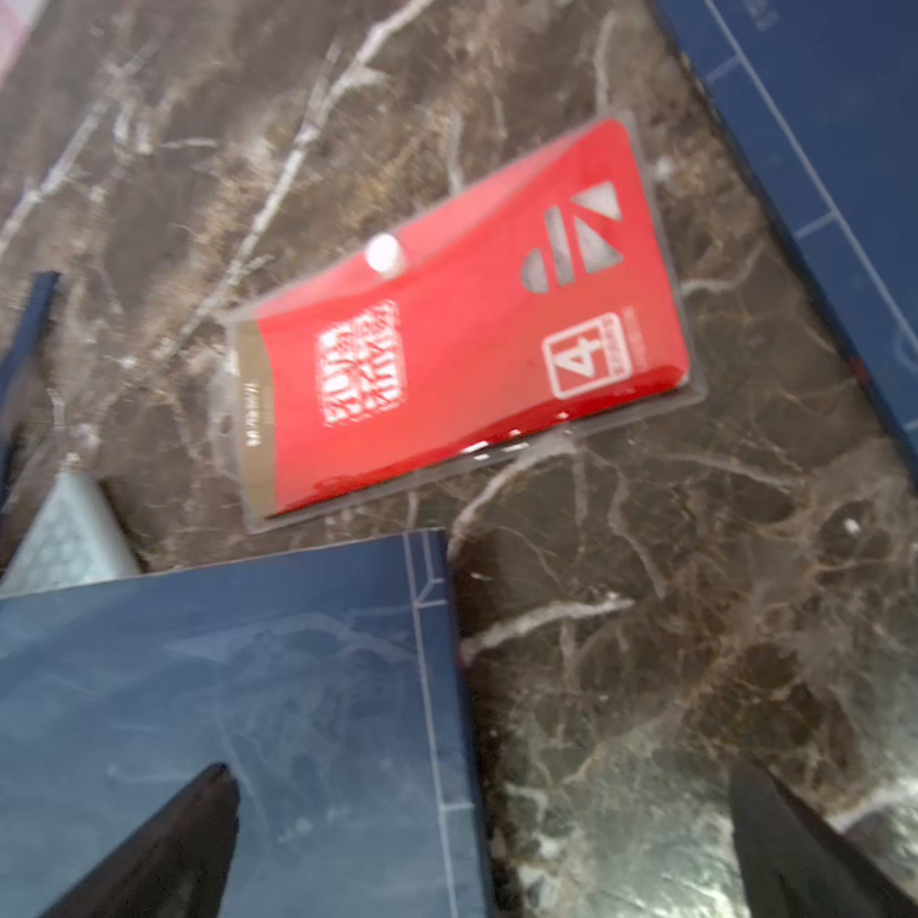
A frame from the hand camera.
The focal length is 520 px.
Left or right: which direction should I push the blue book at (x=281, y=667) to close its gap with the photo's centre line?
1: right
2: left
1

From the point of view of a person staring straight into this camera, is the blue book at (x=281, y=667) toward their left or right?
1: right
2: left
1

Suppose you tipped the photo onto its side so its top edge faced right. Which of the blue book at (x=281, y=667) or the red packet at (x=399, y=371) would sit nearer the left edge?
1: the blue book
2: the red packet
1

